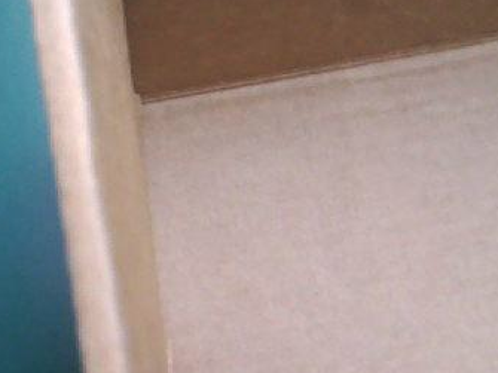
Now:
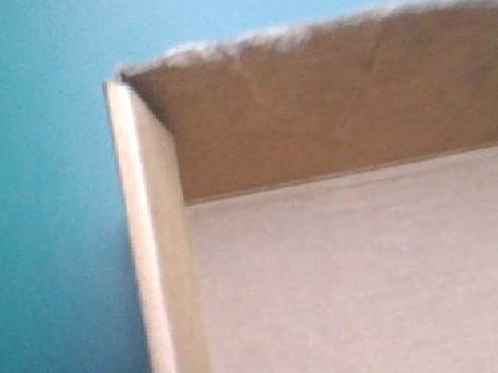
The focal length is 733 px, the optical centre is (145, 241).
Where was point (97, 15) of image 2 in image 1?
out of view
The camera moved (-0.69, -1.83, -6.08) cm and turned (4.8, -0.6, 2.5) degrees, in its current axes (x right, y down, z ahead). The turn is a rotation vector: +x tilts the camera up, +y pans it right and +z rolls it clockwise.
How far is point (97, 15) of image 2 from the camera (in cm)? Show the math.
Match in image 1: out of view, so can't triangulate
Depth ~ 25.6 cm
